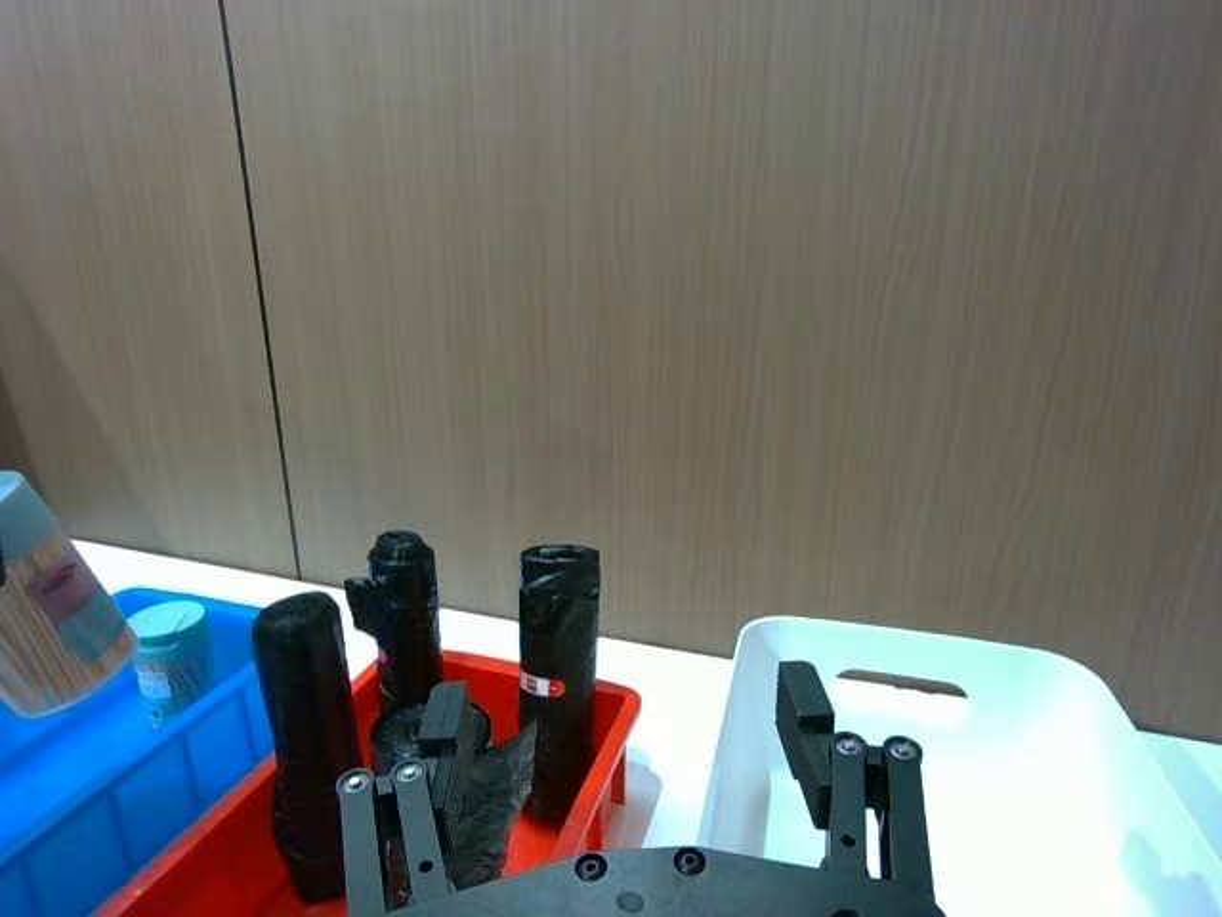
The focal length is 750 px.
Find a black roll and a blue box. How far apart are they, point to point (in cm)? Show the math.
Black roll: at (298, 635), depth ≈ 35.2 cm
Blue box: at (100, 791), depth ≈ 38.0 cm
Offset across the image ≈ 14.4 cm
Depth offset = 38.0 − 35.2 = 2.8 cm
Total distance = √(offset across the image² + depth offset²) = √(14.4² + 2.8²) = 14.7 cm
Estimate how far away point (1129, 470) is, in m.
0.493
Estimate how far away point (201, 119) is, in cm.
62.9
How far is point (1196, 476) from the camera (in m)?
0.481
